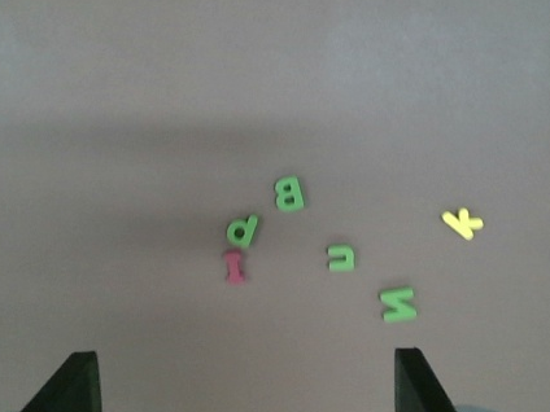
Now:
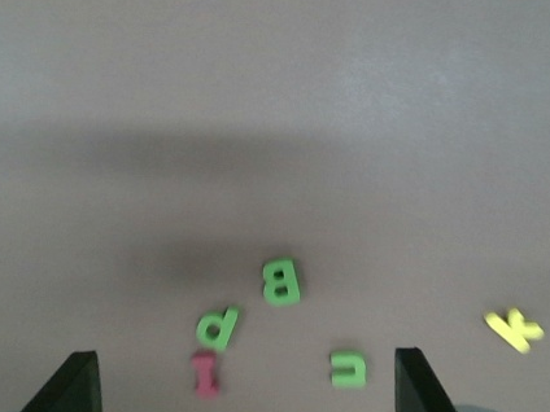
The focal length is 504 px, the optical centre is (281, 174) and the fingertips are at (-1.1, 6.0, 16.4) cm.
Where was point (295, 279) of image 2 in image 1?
[300, 191]
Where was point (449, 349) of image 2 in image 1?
[415, 239]
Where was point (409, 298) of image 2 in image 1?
[384, 203]
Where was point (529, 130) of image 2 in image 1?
[471, 74]
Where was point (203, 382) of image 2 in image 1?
[232, 273]
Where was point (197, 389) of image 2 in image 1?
[228, 278]
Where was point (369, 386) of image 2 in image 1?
[356, 269]
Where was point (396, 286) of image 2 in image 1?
[375, 194]
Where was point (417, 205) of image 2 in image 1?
[389, 133]
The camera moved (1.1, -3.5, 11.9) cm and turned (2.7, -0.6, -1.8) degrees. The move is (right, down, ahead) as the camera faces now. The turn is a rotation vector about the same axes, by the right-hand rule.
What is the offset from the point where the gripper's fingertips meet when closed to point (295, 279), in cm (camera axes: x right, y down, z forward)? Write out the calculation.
In image 1: (300, 191)
Lens distortion: small
With the camera's turn undone = (300, 191) rotated by (-2.7, 0.6, 1.8) degrees = (304, 216)
Parallax in y = 216 − 279 = -63 px
Pixels from centre = 216 − 174 = 42 px
Depth = (focal length × move down − pixels from centre × move ahead) / parallax = (504 × (-3.5) − 42 × 11.9) / (-63) = (-1764 − 499.8) / (-63) = -2263.8 / (-63) = 35.9 cm
Right of the camera = (x − centre x) × depth / focal length = (295 − 281) × 35.9 / 504 = 1.0 cm
Down from the camera = (y − centre y) × depth / focal length = (279 − 174) × 35.9 / 504 = 7.5 cm
Offset = (right, down, depth) − fingertips = (1.0, 7.5, 35.9) − (-1.1, 6.0, 16.4) = (2.1, 1.5, 19.5) cm
Between the fingers? no
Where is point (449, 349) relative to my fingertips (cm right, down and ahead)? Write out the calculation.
In image 1: (415, 239)
Lens distortion: small
With the camera's turn undone = (415, 239) rotated by (-2.7, 0.6, 1.8) degrees = (419, 268)
Parallax in y = 268 − 349 = -81 px
Pixels from centre = 268 − 174 = 94 px
Depth = (focal length × move down − pixels from centre × move ahead) / parallax = (504 × (-3.5) − 94 × 11.9) / (-81) = (-1764 − 1118.6) / (-81) = -2882.6 / (-81) = 35.6 cm
Right of the camera ≈ 12.0 cm
Down from the camera ≈ 12.5 cm
Offset = (right, down, depth) − fingertips = (12.0, 12.5, 35.6) − (-1.1, 6.0, 16.4) = (13.1, 6.5, 19.2) cm
Between the fingers? no
